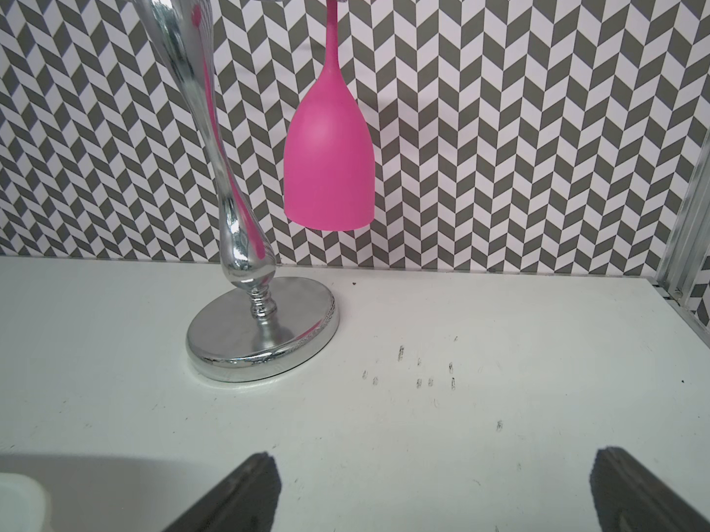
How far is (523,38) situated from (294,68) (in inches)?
10.18

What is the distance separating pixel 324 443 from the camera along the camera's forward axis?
25.2 cm

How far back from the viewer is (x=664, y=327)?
0.319m

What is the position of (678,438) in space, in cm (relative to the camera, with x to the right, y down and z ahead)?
(24.7, 12.3, 21.8)

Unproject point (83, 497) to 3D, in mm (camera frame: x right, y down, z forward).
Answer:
(-172, 139, 237)

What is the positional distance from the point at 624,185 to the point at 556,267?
125mm

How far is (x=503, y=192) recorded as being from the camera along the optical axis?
407 mm

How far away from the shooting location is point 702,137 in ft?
1.057

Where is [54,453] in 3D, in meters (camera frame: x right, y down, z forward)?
(-0.213, 0.126, 0.269)

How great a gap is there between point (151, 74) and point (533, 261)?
53.8 cm

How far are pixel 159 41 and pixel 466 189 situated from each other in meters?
0.331

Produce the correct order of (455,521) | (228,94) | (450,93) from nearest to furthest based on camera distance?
(455,521) < (450,93) < (228,94)

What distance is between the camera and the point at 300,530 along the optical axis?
0.206 m

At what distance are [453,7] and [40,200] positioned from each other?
0.631 meters

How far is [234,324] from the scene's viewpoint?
13.92 inches

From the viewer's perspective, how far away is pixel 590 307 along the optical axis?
1.161 ft

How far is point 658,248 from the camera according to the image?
1.253 ft

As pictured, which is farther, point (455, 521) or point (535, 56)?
point (535, 56)

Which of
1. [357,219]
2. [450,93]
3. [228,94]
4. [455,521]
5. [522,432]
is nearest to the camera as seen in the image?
[455,521]

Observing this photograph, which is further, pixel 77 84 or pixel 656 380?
pixel 77 84

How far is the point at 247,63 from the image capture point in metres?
0.410

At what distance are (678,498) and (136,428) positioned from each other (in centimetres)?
33.0

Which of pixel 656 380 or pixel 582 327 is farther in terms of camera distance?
pixel 582 327
